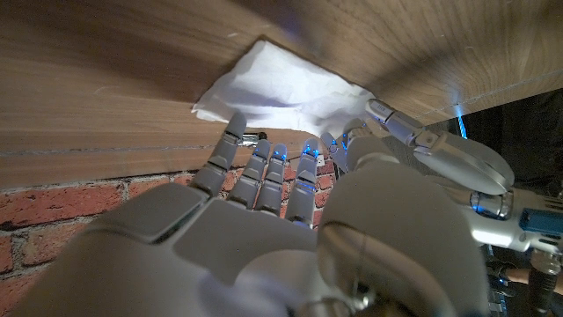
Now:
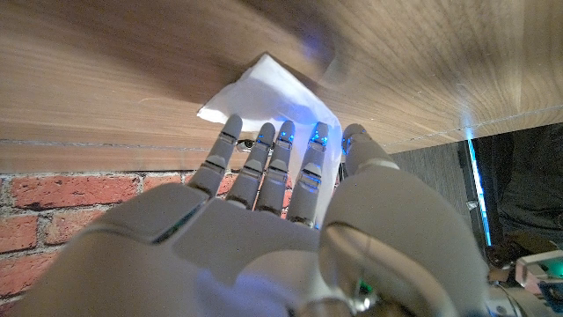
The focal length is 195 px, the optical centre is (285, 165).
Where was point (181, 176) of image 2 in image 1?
[170, 178]
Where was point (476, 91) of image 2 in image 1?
[483, 55]
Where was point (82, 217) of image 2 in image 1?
[63, 233]
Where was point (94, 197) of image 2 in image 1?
[75, 210]
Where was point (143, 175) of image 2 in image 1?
[128, 181]
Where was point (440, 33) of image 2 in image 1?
out of view
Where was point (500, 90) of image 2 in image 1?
[509, 53]
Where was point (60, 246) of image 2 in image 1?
[40, 266]
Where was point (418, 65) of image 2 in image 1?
[428, 24]
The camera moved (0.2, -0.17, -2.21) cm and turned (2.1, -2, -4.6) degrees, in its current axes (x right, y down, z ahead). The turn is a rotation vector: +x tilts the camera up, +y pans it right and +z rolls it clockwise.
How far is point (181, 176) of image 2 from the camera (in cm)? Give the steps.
Same point in image 1: (170, 178)
Lens distortion: small
Corrected for the turn = (170, 178) rotated by (-2.1, 2, 4.6) degrees = (178, 176)
Disparity in x = 178 - 181 = -3 px, too small to triangulate
Depth ≈ 55.5 cm
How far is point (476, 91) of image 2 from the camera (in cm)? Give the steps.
Same point in image 1: (483, 55)
Lens distortion: small, but non-square pixels can throw off triangulation
Depth ≈ 20.2 cm
